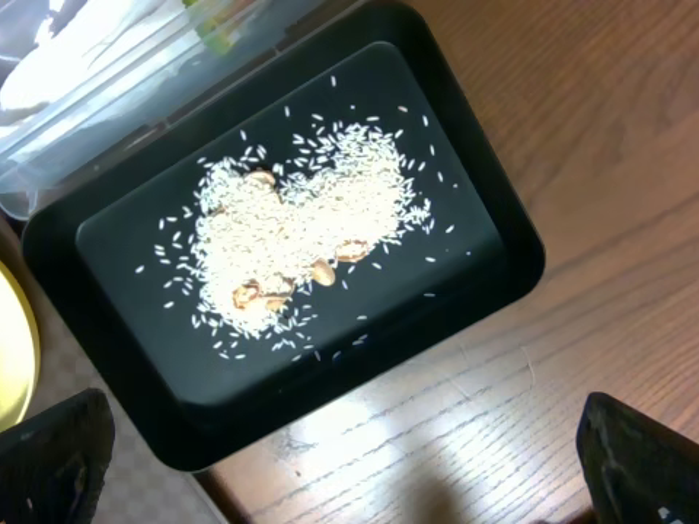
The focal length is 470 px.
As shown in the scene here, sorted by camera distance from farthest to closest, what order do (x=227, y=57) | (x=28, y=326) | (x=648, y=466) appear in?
(x=28, y=326) → (x=227, y=57) → (x=648, y=466)

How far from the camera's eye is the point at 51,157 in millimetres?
289

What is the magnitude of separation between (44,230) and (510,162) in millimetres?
296

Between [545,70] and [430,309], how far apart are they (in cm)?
16.8

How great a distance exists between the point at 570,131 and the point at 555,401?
0.182 meters

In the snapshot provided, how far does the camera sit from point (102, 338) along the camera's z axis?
0.998 feet

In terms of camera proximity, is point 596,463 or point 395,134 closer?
point 596,463

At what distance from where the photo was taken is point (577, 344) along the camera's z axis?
32.5 cm

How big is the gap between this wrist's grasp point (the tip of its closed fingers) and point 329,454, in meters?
0.265

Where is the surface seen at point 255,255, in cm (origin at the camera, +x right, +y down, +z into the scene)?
(-6.2, -0.4, 31.0)

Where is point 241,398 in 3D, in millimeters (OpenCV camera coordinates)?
(-76, 95, 330)

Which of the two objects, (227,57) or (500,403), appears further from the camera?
(500,403)

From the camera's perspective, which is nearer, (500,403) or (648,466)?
(648,466)

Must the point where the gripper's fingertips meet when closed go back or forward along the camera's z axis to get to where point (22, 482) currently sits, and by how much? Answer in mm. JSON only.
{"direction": "back", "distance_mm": 26}

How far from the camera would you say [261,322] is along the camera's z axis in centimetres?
31.9

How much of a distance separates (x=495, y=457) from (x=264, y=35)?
320mm

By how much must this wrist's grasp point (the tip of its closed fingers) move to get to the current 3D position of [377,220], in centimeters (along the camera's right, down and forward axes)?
(2.0, -6.1, 21.2)

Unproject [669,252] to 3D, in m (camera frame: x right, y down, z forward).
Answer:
(0.211, -0.006, 0.315)

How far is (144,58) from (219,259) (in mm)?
129

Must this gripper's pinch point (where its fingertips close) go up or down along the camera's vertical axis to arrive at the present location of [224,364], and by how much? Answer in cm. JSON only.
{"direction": "down", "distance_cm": 3.7}

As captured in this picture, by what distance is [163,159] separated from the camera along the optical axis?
0.984 ft

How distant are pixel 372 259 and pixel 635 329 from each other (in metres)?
0.186

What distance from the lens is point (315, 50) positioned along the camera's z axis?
0.941 feet

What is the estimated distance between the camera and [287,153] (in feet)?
0.991

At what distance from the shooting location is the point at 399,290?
0.316m

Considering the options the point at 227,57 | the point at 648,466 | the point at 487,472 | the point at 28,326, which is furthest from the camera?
the point at 487,472

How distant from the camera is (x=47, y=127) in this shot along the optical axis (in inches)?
9.25
